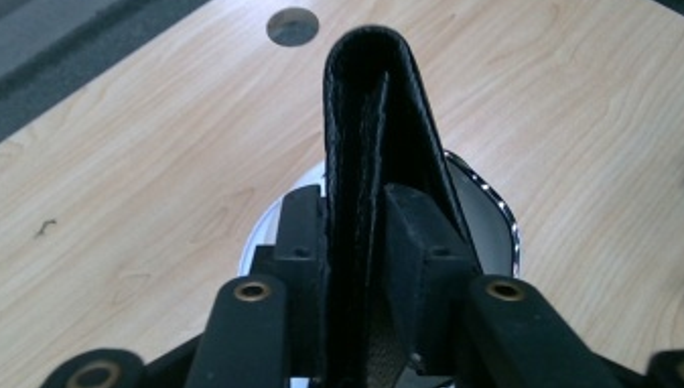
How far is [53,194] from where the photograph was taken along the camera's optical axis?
0.327 meters

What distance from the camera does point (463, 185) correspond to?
246 mm

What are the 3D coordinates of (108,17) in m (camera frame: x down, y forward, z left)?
(-0.488, 1.161, 0.645)

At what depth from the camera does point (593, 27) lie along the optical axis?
1.329 ft

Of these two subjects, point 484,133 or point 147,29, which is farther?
point 147,29

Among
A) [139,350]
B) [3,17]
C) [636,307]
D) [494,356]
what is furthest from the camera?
[3,17]

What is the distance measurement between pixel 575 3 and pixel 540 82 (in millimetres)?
102

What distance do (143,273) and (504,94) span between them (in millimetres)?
316

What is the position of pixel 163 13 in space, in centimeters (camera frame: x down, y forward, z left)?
(-49.6, 116.8, 49.1)

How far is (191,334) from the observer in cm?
28.7

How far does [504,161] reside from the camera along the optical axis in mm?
346

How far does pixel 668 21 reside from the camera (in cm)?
40.9

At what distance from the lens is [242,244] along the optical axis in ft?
1.028

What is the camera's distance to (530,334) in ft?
0.212

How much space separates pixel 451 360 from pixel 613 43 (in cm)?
41.4

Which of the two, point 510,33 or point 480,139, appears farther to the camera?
point 510,33

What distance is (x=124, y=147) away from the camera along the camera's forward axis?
0.346 meters

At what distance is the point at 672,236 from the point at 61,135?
0.473 meters

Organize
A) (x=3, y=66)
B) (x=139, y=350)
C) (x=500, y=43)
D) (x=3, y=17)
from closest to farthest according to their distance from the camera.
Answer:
(x=139, y=350)
(x=500, y=43)
(x=3, y=66)
(x=3, y=17)

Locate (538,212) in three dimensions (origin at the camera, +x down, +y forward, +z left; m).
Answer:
(0.013, 0.329, -0.141)

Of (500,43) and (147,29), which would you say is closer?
(500,43)

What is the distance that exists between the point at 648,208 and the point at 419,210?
31.3 centimetres

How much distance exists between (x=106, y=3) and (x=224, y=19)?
1.024m
